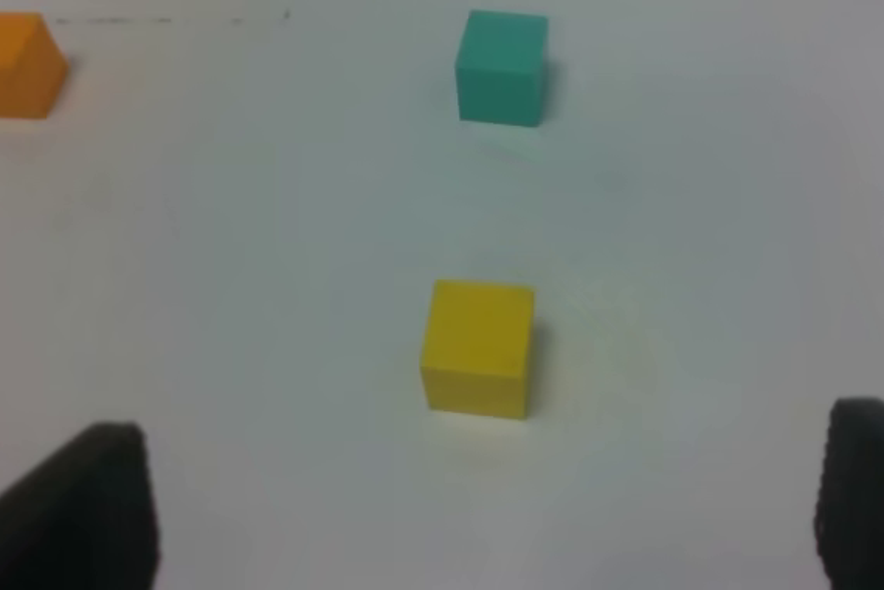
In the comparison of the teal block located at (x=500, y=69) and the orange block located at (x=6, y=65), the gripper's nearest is the teal block.
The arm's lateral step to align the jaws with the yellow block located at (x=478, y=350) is 0.009 meters to the right.
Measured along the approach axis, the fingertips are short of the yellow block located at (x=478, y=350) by 0.180 meters.
